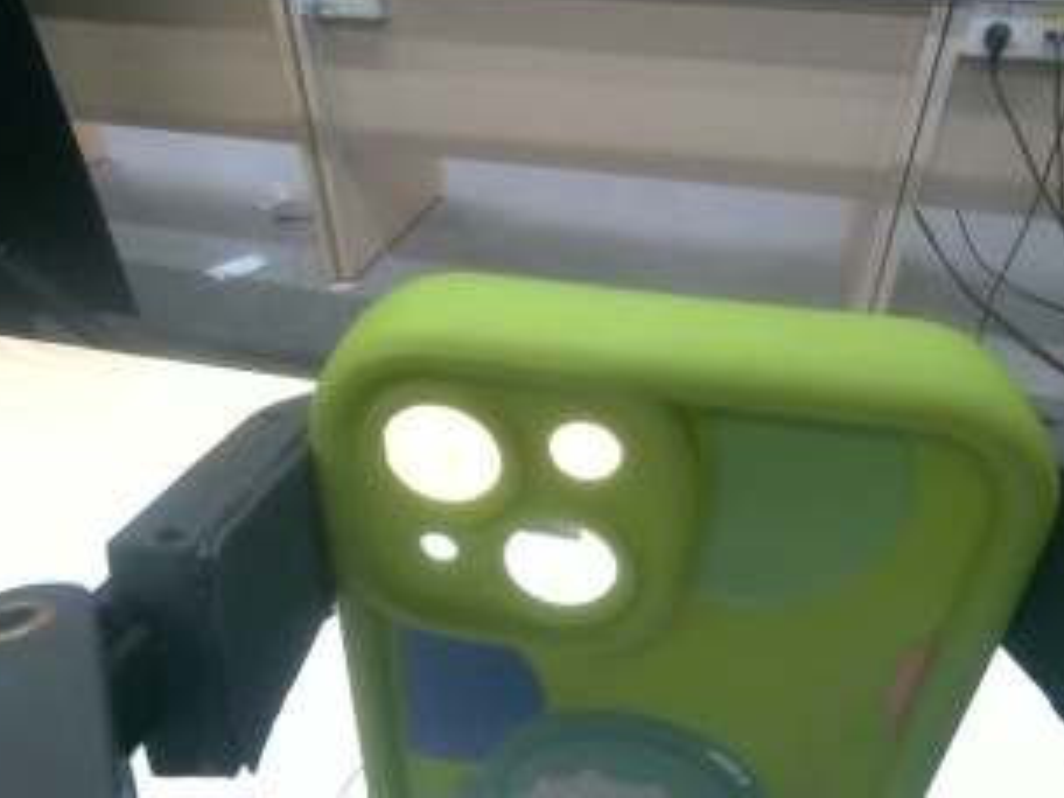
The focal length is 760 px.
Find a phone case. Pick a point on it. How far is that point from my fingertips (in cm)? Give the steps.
Where the fingertips would meet: at (634, 422), depth ≈ 11.2 cm
Phone case: at (691, 505), depth ≈ 7.8 cm
Forward = object depth - fingertip depth = 7.8 - 11.2 = -3.4 cm
Right of the fingertips ≈ 0.3 cm
Down from the fingertips ≈ 0.7 cm
Distance = √(forward² + right² + down²) = √((-3.4)² + 0.3² + 0.7²) = 3.5 cm
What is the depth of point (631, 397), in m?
0.074
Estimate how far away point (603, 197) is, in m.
2.225
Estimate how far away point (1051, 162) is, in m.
1.314
